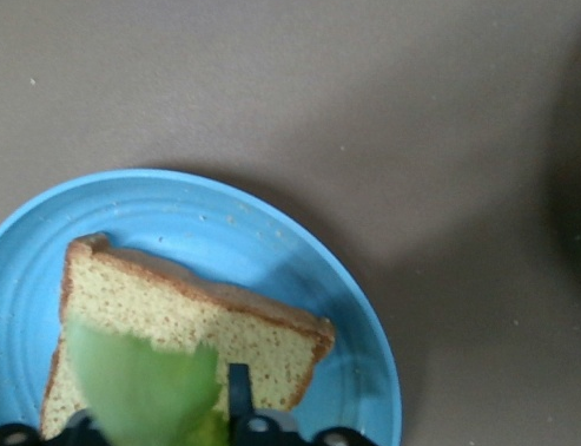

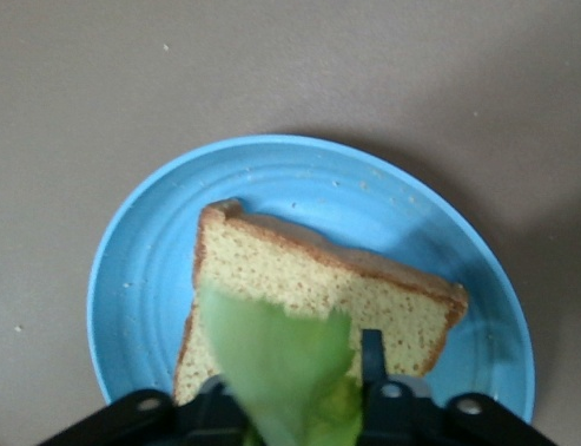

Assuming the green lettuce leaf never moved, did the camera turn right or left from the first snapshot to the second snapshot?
left

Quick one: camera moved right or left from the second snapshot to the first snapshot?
right

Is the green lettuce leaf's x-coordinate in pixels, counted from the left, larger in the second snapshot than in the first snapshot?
yes

